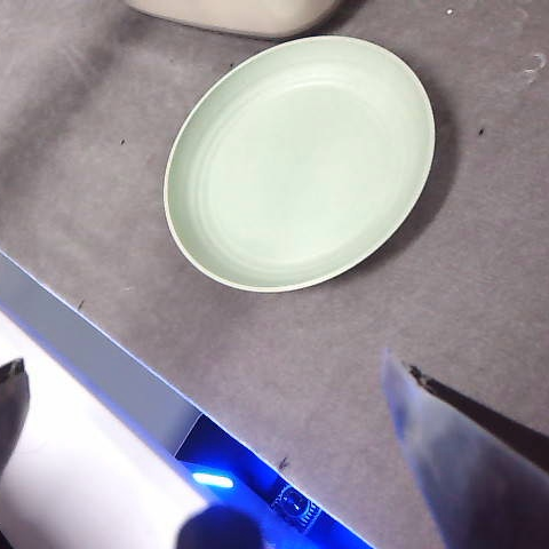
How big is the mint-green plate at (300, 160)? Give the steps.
True span ≈ 19.5 cm
Opposite edges: (182, 251), (415, 76)
Span in pixels = √((415 − 182)² + (251 − 76)²) = 291 px
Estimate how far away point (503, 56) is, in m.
0.338
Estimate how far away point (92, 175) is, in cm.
49.1
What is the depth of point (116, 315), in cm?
42.7
